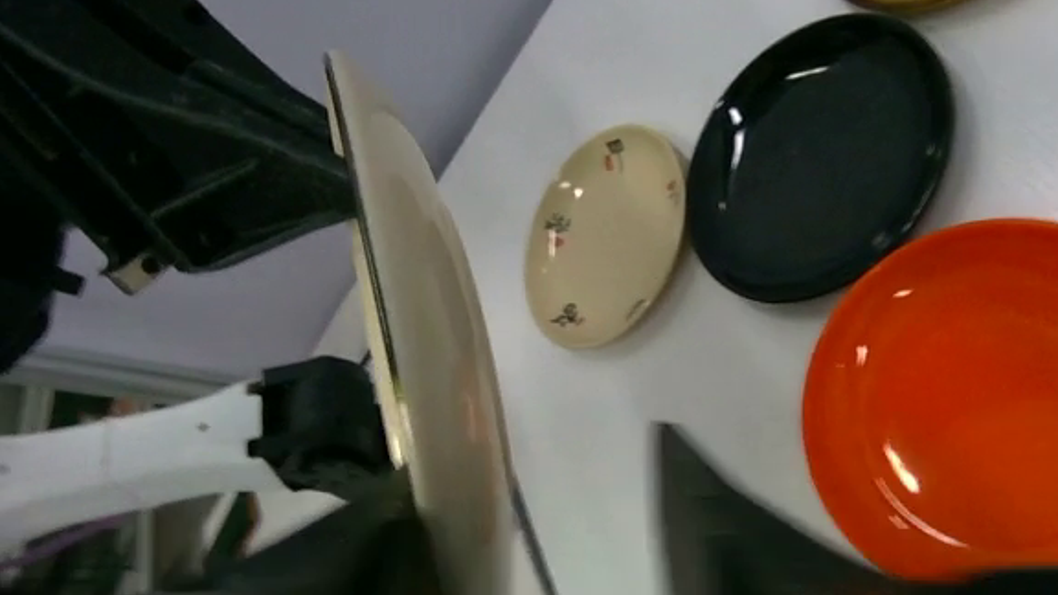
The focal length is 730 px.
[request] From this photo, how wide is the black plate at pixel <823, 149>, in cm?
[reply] Maybe 14.5 centimeters.
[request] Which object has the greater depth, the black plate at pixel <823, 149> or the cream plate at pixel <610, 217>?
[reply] That's the cream plate.
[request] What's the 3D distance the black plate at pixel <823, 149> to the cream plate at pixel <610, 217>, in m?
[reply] approx 0.160 meters
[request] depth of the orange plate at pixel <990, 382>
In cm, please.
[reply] I'd estimate 28.4 centimeters.
